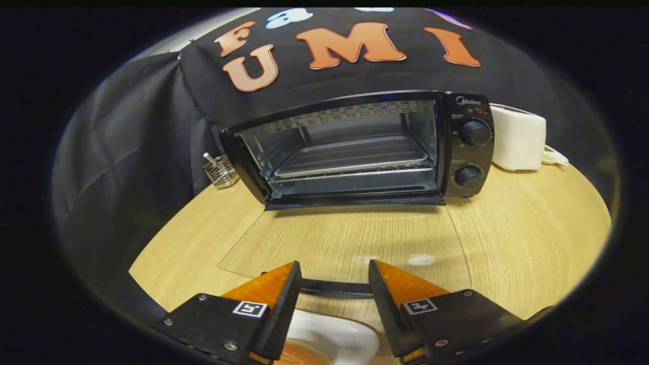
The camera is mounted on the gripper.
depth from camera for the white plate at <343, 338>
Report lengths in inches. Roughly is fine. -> 4 in.
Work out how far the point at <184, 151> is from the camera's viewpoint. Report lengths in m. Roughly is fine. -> 0.83 m.
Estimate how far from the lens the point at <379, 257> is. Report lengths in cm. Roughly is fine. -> 19 cm.
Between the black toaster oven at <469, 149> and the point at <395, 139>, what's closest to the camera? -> The black toaster oven at <469, 149>.
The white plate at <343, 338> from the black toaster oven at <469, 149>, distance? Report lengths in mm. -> 256 mm.
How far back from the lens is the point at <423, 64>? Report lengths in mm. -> 476 mm.
